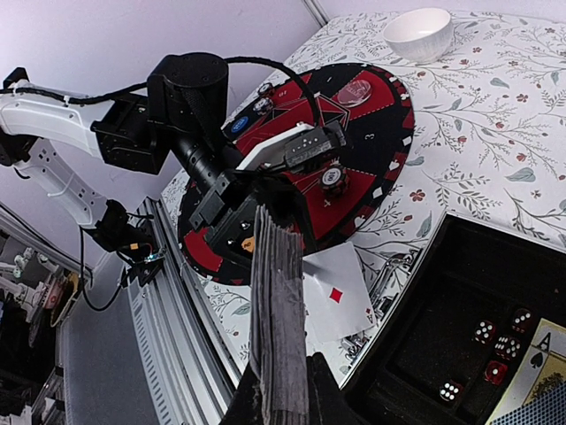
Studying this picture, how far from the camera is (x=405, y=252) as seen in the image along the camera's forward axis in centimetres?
28.4

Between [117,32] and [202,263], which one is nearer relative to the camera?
[202,263]

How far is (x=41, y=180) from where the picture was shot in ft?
1.226

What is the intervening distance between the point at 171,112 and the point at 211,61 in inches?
2.28

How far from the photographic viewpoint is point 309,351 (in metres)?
0.283

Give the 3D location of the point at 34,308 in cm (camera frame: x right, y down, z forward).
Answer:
(-111.3, 43.3, 97.1)

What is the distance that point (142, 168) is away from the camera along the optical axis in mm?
293

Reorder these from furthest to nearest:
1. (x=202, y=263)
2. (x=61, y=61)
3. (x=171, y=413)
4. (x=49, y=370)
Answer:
(x=49, y=370) > (x=61, y=61) > (x=202, y=263) > (x=171, y=413)

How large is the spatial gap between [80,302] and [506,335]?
3.108 ft

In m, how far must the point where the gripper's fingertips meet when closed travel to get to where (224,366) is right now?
0.288

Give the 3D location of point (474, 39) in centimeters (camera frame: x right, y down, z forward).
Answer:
(31.9, -28.7, 37.9)

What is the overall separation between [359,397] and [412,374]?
4.7 cm

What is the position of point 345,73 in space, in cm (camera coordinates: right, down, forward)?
(11.7, -26.5, 53.1)

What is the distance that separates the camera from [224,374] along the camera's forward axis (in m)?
0.328

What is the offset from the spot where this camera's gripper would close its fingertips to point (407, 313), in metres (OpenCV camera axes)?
(0.102, 0.034, 0.136)

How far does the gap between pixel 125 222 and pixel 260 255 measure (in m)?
0.545

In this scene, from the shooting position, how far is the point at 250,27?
2.346 feet

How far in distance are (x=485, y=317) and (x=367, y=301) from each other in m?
0.113

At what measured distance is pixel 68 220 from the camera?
0.676m

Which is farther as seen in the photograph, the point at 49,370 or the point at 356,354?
the point at 49,370

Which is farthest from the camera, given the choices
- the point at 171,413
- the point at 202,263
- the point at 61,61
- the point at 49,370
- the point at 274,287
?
the point at 49,370

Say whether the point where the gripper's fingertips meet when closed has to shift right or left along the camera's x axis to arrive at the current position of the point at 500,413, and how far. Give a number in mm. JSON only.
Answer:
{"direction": "right", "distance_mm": 150}

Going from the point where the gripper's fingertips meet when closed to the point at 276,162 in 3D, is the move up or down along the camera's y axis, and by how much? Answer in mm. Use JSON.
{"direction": "up", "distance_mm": 94}

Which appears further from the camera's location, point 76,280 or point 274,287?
point 76,280

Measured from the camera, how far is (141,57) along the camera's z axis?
0.615 m

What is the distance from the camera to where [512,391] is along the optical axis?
0.466 ft

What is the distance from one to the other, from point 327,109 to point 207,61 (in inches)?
11.68
